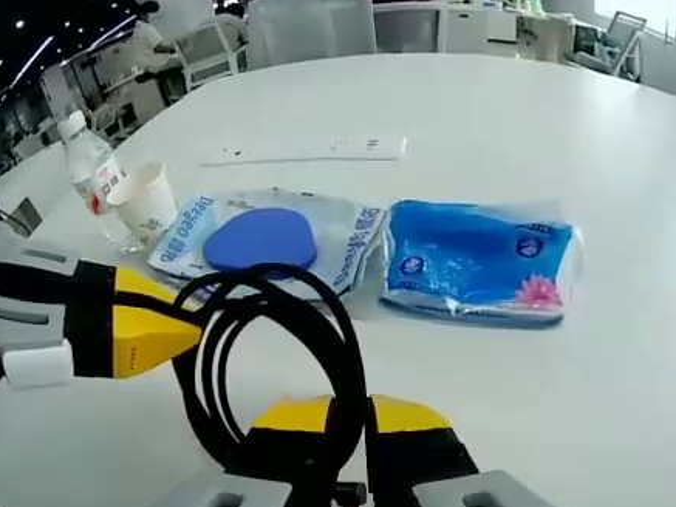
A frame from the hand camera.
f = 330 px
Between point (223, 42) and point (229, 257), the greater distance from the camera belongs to point (223, 42).
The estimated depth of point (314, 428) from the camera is 9cm.
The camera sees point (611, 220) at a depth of 25cm.
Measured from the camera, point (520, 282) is 21cm away.
